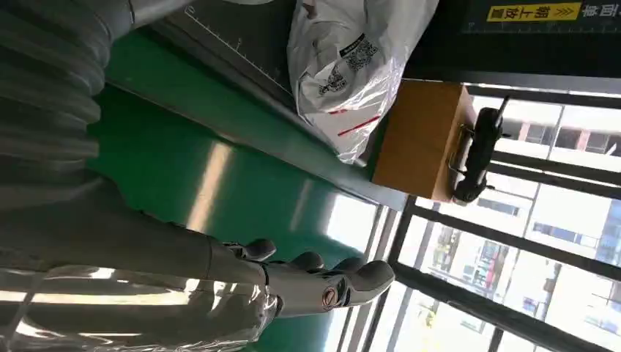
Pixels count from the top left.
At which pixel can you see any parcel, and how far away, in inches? x=352, y=66, 11.0 in
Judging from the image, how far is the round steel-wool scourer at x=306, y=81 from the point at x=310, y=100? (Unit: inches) not in frame
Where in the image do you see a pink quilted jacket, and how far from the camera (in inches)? not in the image
